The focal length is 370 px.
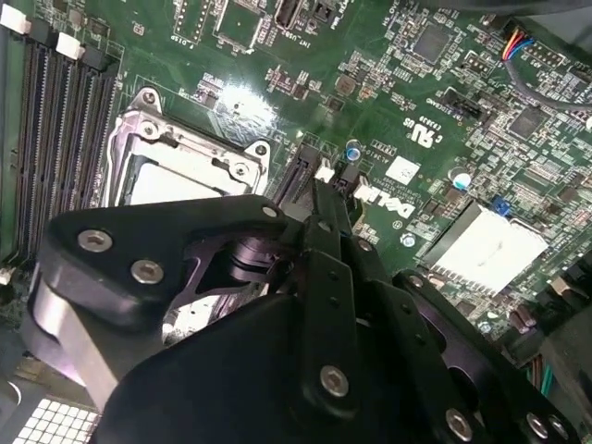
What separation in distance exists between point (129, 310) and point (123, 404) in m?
0.019

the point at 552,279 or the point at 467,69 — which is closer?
the point at 467,69

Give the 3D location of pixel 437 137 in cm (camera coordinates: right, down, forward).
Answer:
(6.6, -3.8, 17.0)

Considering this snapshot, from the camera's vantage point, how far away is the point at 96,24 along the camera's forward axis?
0.496 feet

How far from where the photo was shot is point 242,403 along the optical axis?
61mm

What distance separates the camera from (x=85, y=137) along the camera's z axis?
0.581ft

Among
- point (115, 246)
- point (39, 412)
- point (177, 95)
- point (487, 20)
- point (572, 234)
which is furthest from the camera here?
point (39, 412)

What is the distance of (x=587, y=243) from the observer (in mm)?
197

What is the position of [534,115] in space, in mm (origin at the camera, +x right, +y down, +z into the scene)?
(107, -46, 162)

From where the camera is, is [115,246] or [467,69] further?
[467,69]

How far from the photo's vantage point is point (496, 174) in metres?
0.178

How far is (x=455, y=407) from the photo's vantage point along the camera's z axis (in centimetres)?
7.1

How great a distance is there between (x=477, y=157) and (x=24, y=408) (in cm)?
30.5

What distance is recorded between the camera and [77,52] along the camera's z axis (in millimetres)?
143

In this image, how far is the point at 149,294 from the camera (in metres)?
0.070

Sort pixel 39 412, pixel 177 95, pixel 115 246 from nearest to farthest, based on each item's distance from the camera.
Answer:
pixel 115 246 < pixel 177 95 < pixel 39 412

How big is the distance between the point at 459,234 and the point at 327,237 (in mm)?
97

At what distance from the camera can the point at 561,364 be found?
7.42 inches

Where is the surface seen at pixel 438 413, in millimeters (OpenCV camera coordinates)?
(27, 36, 67)

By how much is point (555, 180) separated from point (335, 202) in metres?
0.114

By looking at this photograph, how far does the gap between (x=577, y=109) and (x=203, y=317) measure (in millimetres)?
230

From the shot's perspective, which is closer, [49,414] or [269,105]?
[269,105]

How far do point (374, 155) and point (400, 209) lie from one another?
34mm
